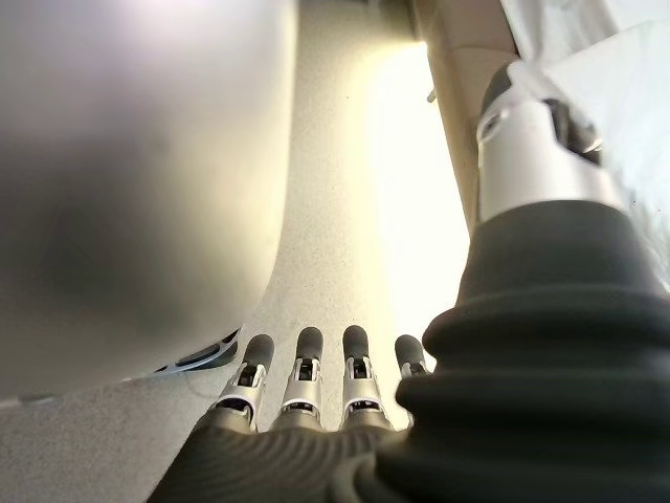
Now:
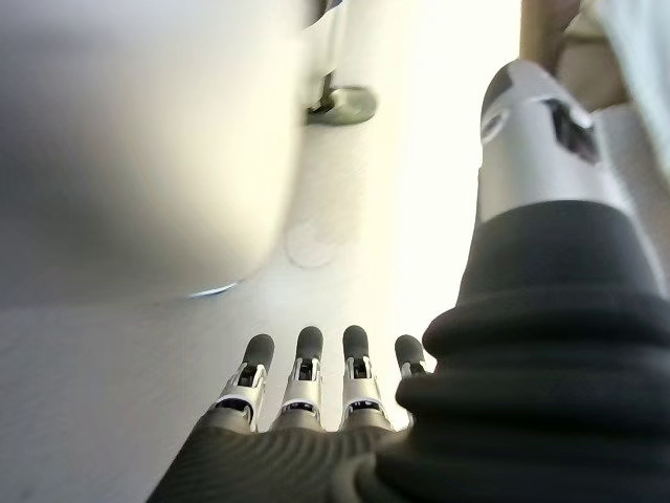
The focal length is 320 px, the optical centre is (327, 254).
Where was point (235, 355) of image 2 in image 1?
hidden
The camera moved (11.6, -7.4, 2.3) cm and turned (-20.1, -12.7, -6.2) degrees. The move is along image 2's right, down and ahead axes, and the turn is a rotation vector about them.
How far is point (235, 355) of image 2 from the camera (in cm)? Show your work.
Same point in image 1: hidden, so can't triangulate
Estimated depth ≈ 51.9 cm
